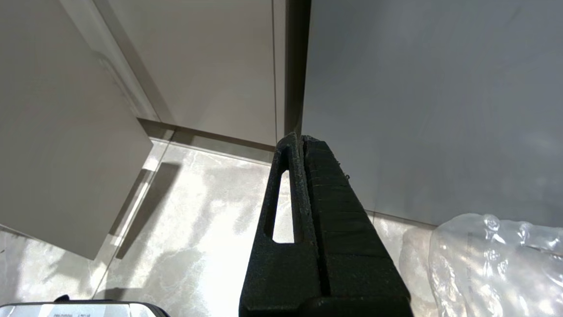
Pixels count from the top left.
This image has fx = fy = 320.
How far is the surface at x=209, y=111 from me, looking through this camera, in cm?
Maybe 76.8 centimetres.

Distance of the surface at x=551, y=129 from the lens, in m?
Around 0.378 metres.

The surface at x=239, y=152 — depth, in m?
Looks like 0.921 metres.

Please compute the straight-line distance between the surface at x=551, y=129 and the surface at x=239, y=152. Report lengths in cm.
Somewhere around 70.3 centimetres.

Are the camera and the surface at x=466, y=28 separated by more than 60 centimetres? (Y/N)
N

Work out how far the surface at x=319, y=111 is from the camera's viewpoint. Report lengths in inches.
Around 18.9 inches.

